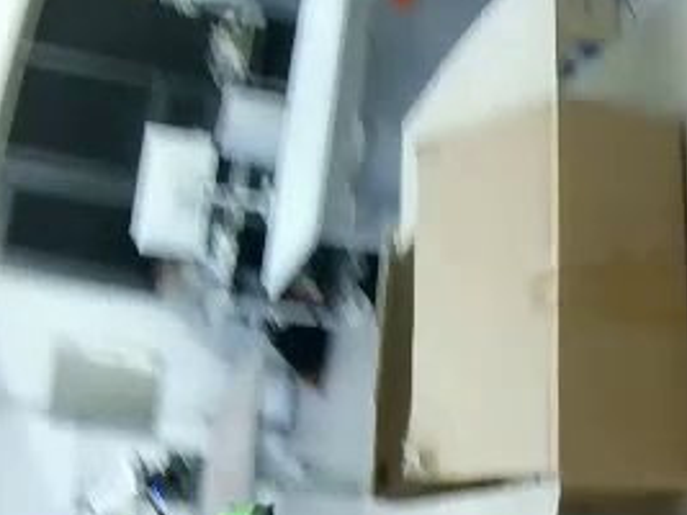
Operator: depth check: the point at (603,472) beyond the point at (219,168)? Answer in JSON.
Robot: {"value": false}
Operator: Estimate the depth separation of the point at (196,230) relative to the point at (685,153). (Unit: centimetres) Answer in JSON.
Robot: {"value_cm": 426.3}
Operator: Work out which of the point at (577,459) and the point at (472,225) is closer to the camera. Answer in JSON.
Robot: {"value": "point at (577,459)"}
